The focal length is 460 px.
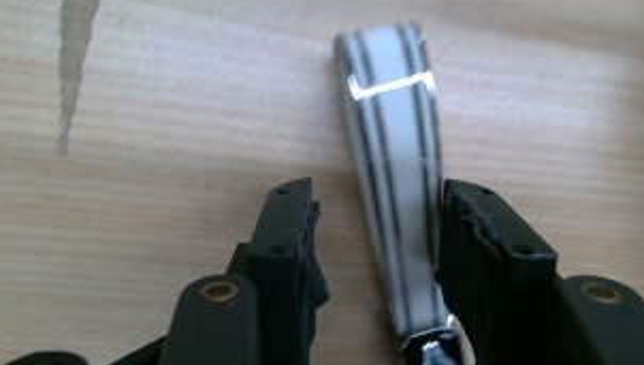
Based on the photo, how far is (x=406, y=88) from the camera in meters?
0.089

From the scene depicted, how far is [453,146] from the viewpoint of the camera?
0.118m

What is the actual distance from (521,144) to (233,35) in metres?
0.077

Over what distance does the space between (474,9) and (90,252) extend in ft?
0.369

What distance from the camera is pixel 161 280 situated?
0.115 m

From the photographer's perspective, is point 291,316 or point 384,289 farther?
point 384,289

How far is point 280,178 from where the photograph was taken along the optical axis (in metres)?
0.116

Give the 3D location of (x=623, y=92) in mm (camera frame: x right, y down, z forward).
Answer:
(79, -23, 120)

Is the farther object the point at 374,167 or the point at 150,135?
the point at 150,135

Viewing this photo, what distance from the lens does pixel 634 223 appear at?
0.398ft

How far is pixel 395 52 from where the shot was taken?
0.090 m

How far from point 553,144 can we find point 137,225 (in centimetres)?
10.8

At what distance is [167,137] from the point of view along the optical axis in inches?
4.48

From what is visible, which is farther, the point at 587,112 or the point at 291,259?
the point at 587,112

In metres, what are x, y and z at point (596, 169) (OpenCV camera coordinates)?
(0.072, -0.003, 0.120)

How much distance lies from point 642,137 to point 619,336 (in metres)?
0.084

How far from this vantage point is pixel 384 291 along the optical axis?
0.116 metres

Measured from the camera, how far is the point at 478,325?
0.259 ft

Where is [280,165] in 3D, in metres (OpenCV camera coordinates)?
(-0.010, -0.004, 0.116)

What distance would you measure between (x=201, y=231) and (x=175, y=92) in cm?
3.4
